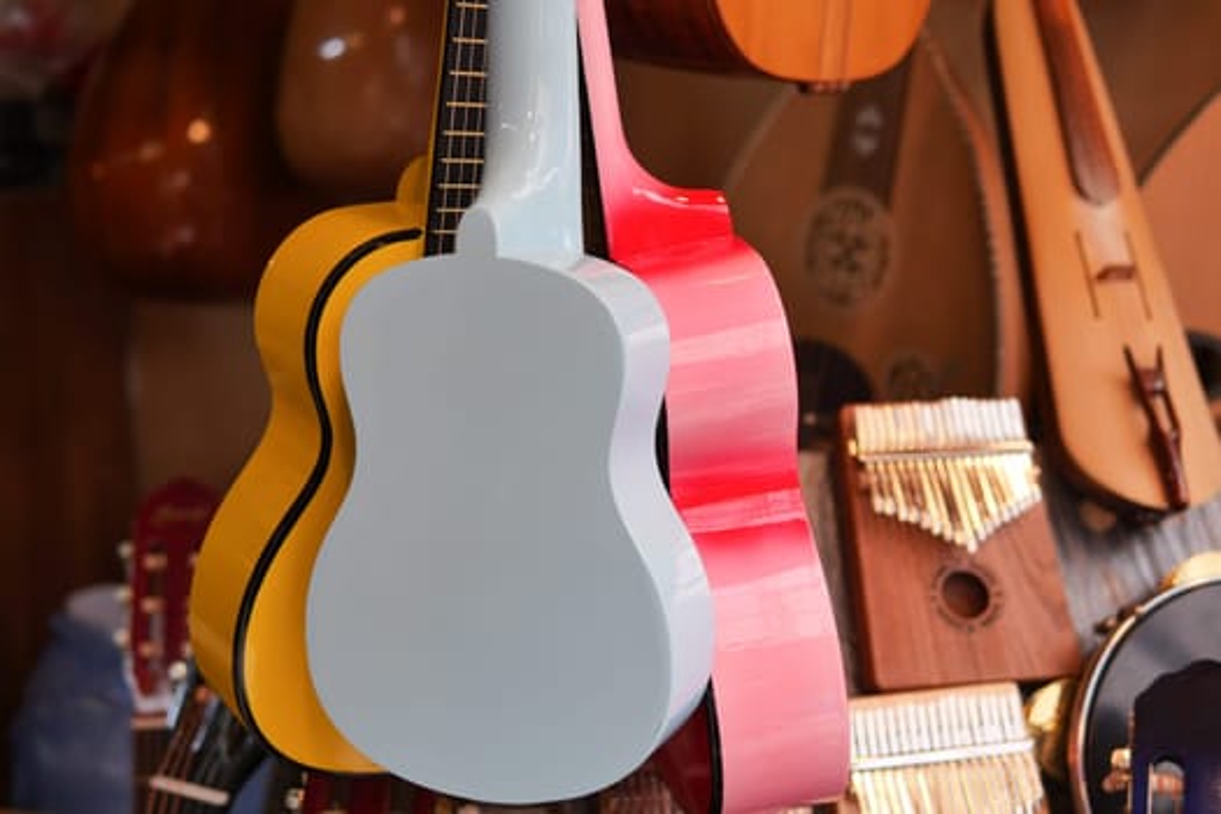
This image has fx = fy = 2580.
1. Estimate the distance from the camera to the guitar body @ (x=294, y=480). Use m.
approximately 1.2 m
